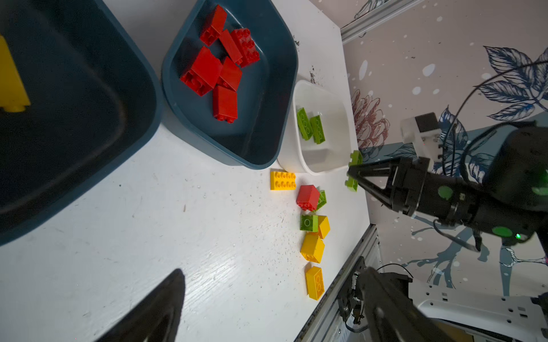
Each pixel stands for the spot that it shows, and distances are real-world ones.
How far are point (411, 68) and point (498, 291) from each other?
0.700 m

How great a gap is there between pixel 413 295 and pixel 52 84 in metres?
0.663

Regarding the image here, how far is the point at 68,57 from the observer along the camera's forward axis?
16.7 centimetres

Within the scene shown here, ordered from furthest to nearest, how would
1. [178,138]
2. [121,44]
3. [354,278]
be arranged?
[354,278] → [178,138] → [121,44]

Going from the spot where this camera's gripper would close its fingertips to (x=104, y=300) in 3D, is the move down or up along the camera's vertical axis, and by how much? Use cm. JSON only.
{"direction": "down", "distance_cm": 6.2}

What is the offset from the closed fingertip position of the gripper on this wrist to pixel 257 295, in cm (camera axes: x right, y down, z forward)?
(-2.4, 13.9, 20.9)

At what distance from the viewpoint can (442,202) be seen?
250 mm

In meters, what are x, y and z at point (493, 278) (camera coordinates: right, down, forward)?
(0.673, 0.318, 0.587)

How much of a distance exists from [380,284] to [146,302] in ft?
0.300

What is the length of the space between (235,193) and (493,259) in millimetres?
811

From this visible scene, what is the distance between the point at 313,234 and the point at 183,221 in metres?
0.276

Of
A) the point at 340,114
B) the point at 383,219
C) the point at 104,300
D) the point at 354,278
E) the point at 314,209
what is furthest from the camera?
the point at 383,219

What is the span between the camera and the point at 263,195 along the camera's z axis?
1.095 feet

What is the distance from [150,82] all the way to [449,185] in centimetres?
35.6

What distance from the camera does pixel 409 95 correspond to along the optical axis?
0.654m

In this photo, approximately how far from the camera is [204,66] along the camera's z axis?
0.763ft

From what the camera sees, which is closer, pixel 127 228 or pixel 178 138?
pixel 127 228

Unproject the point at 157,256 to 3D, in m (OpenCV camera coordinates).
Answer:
(-0.124, 0.090, 0.207)

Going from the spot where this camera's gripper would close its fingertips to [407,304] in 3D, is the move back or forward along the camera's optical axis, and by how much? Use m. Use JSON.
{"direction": "back", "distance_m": 0.025}

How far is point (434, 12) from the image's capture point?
0.585 metres

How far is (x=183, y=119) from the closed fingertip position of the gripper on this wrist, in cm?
14.6

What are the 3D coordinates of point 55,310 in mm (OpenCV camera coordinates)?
(-172, 106, 152)

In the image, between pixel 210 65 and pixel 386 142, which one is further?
pixel 386 142

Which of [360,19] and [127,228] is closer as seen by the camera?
[127,228]

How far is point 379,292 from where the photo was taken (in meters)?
0.079

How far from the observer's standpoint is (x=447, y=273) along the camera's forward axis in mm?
662

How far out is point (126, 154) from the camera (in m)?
0.140
